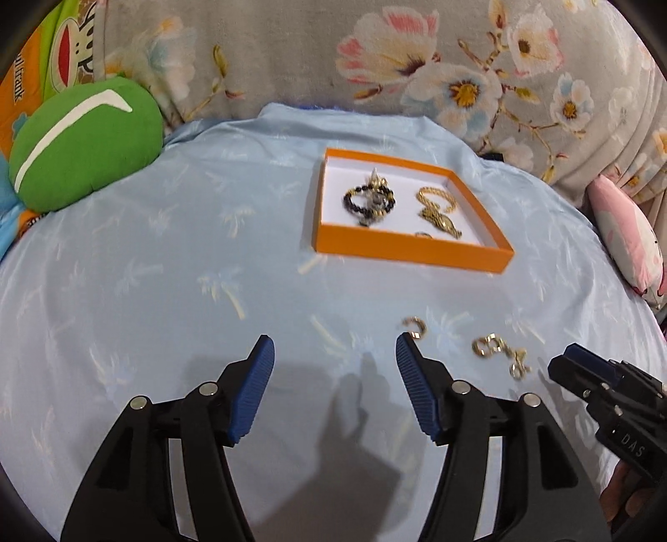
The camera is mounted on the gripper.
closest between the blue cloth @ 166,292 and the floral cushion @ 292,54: The blue cloth.
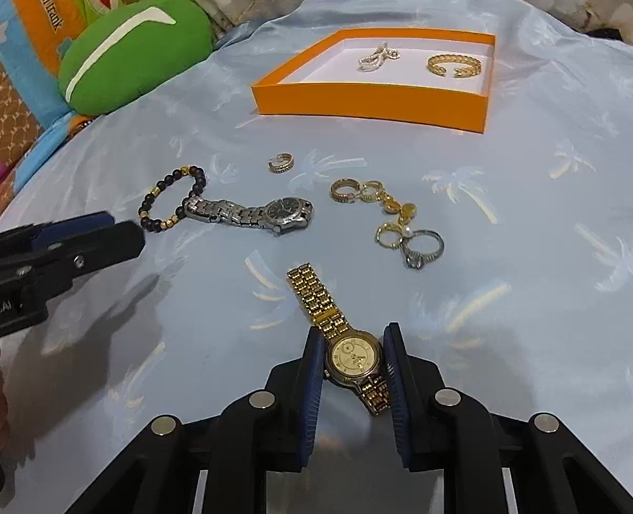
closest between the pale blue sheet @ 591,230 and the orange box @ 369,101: The pale blue sheet.
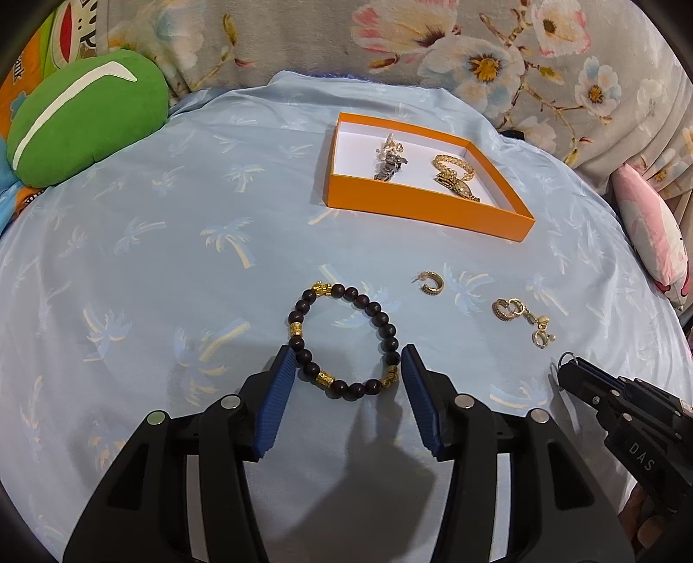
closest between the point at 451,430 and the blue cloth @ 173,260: The point at 451,430.
